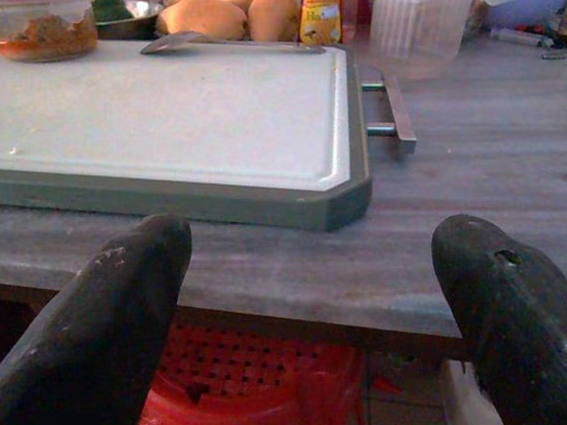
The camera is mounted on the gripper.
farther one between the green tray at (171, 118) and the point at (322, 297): The green tray at (171, 118)
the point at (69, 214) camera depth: 20.1 centimetres
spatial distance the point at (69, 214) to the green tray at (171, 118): 9.3 centimetres
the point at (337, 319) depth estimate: 16.2 centimetres
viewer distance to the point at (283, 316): 16.5 centimetres
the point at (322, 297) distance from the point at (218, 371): 28.9 centimetres
